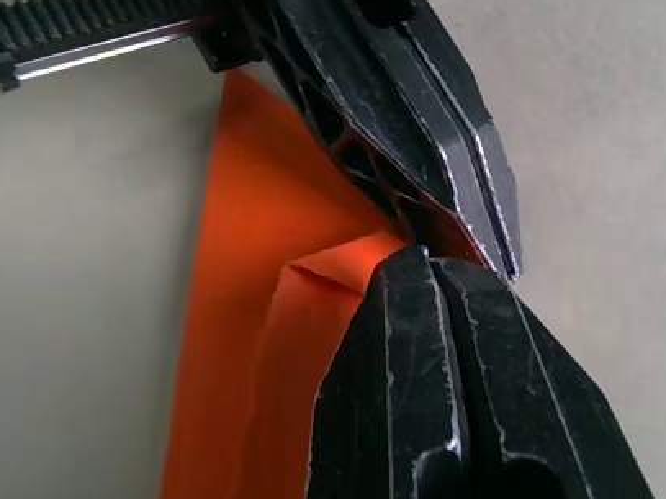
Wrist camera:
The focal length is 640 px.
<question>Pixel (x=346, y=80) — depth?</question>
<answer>around 0.111 m</answer>
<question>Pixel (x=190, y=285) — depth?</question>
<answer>around 0.128 m</answer>
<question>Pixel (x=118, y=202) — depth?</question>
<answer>around 0.139 m</answer>
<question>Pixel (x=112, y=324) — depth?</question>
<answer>around 0.126 m</answer>
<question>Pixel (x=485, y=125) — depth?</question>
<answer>around 0.114 m</answer>
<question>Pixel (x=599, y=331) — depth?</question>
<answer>around 0.117 m</answer>
